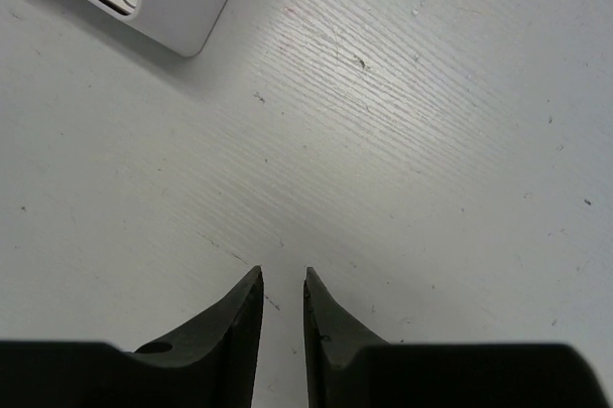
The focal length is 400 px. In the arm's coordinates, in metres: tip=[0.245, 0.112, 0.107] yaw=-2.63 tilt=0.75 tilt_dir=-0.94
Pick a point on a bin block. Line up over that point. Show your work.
Bin block: pixel (168, 15)
Spot straight below the gripper: (308, 237)
Offset right in the image ≈ -0.060 m
Offset up in the image ≈ 0.111 m
Image right, in the arm's axes = (cos(yaw), sin(yaw)) = (cos(-2.63), sin(-2.63)) = (-0.872, -0.490)
Image up, in the arm's axes = (-sin(yaw), cos(yaw)) = (0.490, -0.872)
Move = offset right * image right + offset up * image up = -0.060 * (-0.872, -0.490) + 0.111 * (0.490, -0.872) = (0.107, -0.067) m
Goal = tip + move = (0.245, 0.112) + (0.107, -0.067) = (0.352, 0.045) m
Distance to move = sqrt(0.107^2 + (-0.067)^2) = 0.126 m
Lined up already (within 0.02 m)? 0.126 >= 0.02, so no
